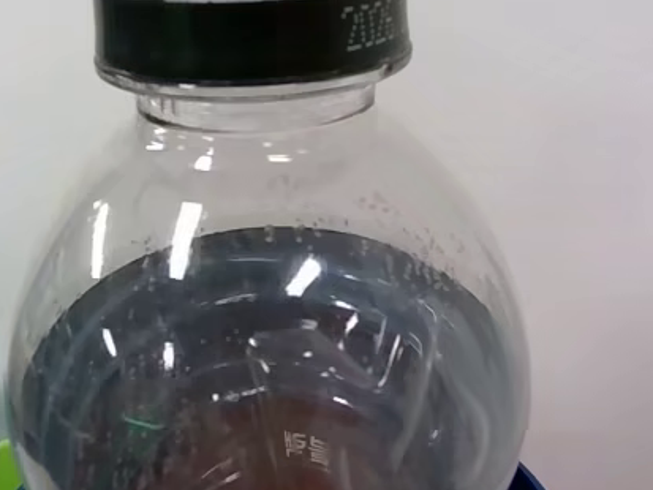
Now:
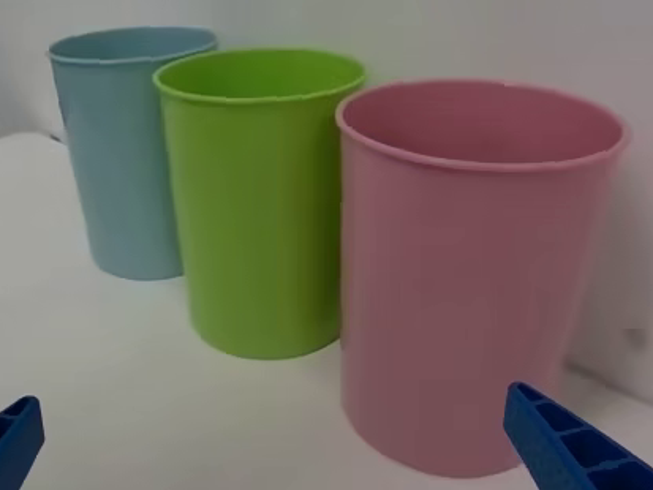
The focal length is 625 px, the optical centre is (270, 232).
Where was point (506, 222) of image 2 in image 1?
out of view
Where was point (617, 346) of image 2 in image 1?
out of view
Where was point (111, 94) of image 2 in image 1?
out of view
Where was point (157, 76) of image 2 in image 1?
out of view
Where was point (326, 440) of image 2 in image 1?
out of view
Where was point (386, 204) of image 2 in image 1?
out of view
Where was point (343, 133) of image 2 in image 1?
out of view
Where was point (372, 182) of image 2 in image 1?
out of view
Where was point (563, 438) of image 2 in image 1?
on the gripper
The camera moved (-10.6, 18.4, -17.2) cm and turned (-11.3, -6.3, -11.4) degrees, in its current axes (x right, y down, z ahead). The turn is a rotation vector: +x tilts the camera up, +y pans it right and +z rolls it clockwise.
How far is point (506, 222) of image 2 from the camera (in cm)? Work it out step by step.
Match in image 1: out of view, so can't triangulate
Depth ≈ 31.0 cm
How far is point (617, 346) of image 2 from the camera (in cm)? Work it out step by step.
Match in image 1: out of view, so can't triangulate
Depth ≈ 45.8 cm
